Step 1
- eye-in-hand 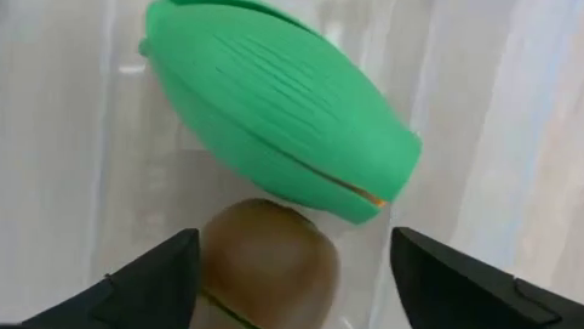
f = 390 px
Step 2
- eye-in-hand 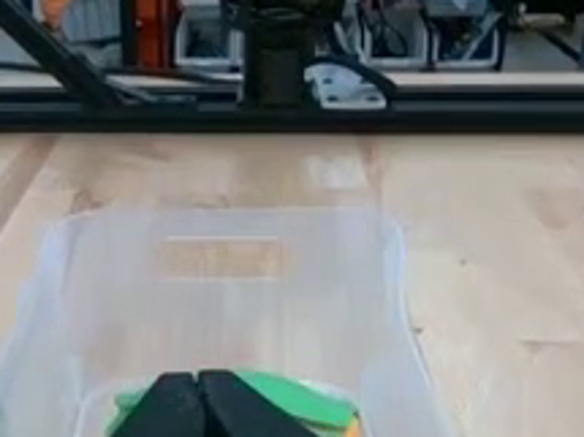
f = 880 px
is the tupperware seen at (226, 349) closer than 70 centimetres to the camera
Yes.
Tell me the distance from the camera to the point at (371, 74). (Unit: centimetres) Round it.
Maybe 70 centimetres.
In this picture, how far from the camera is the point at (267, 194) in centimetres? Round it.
Maybe 57 centimetres.
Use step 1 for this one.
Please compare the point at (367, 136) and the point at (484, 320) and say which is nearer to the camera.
The point at (484, 320) is closer.
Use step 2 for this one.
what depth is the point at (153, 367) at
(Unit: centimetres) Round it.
Its depth is about 40 centimetres.
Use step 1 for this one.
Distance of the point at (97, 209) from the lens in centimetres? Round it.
Looks like 14 centimetres.
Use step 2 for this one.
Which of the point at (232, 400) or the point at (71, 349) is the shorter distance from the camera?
Pretty sure it's the point at (232, 400).
